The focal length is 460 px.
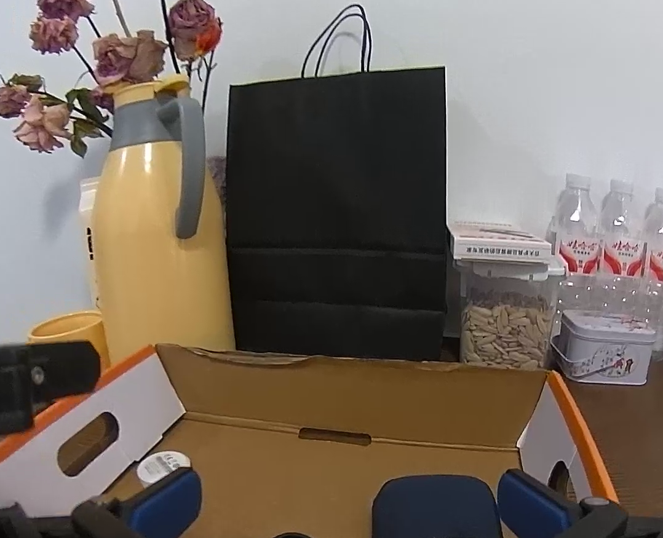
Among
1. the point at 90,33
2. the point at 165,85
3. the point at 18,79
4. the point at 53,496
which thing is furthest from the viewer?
the point at 90,33

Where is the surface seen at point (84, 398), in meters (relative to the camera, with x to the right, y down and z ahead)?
(-0.176, 0.083, 0.280)

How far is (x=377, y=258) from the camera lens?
49.2 centimetres

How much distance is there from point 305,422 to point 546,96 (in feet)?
1.60

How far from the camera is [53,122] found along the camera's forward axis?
0.45m

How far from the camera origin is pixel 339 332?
51.3cm

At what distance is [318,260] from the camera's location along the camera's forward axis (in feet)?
1.68

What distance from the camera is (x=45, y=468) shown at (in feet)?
0.75

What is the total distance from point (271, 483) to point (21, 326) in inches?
31.84

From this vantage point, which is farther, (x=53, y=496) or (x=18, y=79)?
(x=18, y=79)

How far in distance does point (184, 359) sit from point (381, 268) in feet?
0.75

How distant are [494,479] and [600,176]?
1.409 ft

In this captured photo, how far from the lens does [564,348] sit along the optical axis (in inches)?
18.08

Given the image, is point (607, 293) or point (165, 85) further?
point (607, 293)

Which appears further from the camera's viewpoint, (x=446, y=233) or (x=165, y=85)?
(x=446, y=233)

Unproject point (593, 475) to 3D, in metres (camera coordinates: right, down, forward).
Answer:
(0.126, 0.093, 0.176)

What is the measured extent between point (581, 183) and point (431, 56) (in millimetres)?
247

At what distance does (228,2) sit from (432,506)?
68.1 centimetres

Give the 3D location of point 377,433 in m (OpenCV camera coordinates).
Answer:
(0.036, 0.127, 0.337)

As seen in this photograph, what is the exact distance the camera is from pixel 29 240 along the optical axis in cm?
75.9

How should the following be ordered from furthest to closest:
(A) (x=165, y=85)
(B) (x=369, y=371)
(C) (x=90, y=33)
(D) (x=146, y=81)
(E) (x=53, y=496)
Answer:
(C) (x=90, y=33)
(D) (x=146, y=81)
(A) (x=165, y=85)
(B) (x=369, y=371)
(E) (x=53, y=496)

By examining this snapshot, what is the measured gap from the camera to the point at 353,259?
1.636 feet

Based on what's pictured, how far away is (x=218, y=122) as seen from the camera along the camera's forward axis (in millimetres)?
623
